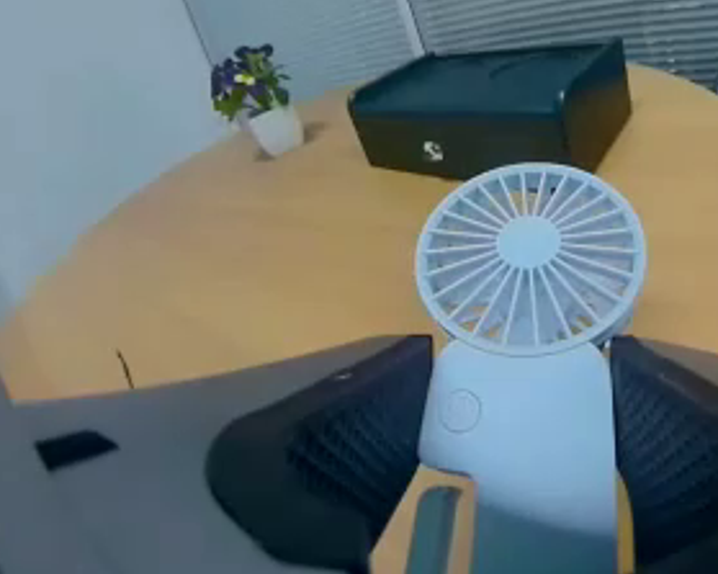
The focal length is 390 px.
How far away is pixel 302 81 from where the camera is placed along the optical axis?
125.8 cm

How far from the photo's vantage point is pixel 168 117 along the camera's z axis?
1687mm

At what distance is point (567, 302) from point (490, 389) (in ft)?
0.10

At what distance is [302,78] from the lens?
4.105 ft

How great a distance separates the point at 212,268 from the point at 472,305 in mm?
354

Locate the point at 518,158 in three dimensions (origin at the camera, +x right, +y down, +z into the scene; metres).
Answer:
(0.110, -0.089, 0.253)

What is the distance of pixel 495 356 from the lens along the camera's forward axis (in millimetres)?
102

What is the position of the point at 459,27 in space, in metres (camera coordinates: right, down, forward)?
(0.192, -0.585, 0.745)

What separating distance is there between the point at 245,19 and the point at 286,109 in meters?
0.99

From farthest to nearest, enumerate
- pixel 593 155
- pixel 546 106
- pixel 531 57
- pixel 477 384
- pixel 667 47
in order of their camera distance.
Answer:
pixel 667 47 → pixel 531 57 → pixel 593 155 → pixel 546 106 → pixel 477 384

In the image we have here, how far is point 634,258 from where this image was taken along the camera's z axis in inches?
3.60

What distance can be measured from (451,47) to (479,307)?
0.91 m

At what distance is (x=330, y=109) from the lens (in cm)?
66.7

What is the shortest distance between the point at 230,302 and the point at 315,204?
128 mm

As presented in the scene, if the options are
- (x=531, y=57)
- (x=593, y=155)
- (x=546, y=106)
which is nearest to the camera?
(x=546, y=106)

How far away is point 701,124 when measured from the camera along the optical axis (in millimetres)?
218

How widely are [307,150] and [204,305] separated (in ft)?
0.91

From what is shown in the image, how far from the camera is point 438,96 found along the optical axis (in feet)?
1.00

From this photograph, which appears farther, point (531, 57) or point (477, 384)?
point (531, 57)

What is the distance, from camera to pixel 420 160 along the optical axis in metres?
0.34

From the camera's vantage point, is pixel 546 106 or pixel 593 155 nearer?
pixel 546 106

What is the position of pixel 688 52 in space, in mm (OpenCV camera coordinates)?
(592, -409, 451)

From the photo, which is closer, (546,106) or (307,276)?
(546,106)
